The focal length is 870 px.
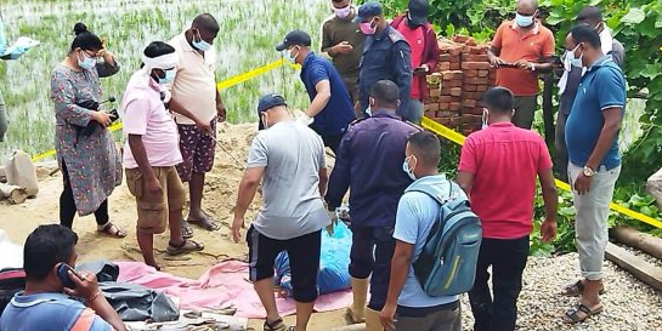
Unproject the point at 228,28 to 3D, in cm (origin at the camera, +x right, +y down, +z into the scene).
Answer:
(-160, -216, 1359)

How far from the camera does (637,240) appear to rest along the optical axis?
21.1 feet

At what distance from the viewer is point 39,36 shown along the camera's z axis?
40.9 ft

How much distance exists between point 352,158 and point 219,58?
297 inches

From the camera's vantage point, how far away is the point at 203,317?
5247 mm

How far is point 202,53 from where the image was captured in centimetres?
666

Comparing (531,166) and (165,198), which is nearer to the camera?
(531,166)

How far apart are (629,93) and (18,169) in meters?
5.65

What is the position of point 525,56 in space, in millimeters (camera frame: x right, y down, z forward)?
(1824, -1026, 8055)

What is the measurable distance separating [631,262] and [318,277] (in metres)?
2.17

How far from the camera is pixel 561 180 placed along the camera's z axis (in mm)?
8036

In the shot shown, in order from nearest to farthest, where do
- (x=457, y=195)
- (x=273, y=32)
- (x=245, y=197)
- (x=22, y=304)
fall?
(x=22, y=304) < (x=457, y=195) < (x=245, y=197) < (x=273, y=32)

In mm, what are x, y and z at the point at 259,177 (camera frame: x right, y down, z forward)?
(-416, 70, 5052)

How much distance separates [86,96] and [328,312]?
229 centimetres

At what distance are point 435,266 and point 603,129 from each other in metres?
1.64

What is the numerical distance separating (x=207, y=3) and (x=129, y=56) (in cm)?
376

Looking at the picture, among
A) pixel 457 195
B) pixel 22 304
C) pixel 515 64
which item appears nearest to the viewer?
pixel 22 304

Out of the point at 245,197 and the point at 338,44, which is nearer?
the point at 245,197

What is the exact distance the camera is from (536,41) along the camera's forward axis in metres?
7.99

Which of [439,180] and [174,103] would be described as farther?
[174,103]

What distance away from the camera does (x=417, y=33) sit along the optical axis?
7.99 m

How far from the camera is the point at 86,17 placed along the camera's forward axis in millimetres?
13704

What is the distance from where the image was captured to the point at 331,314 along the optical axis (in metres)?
5.95
